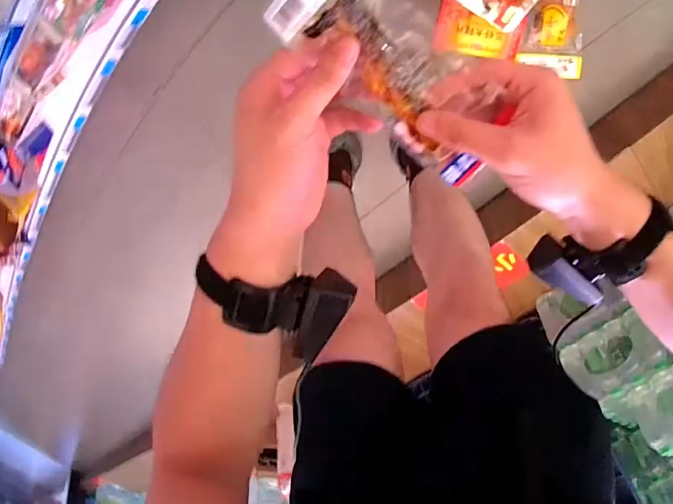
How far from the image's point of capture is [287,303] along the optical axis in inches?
12.57

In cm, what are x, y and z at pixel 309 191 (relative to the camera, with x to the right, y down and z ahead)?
(-1.8, -3.9, 29.7)

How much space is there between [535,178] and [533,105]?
0.154 feet

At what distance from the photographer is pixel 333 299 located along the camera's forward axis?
31.6 cm

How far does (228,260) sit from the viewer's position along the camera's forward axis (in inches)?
11.85

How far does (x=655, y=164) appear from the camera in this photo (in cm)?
87.3

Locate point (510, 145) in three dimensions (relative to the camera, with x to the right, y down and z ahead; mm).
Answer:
(107, -65, 260)

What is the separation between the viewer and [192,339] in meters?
0.32

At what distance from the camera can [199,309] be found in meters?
0.31

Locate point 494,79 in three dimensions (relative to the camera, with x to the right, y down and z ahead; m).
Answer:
(0.098, -0.110, 0.260)

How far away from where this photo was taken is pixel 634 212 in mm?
259

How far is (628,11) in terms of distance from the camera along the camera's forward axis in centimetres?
74.8

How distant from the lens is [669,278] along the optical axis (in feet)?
0.88
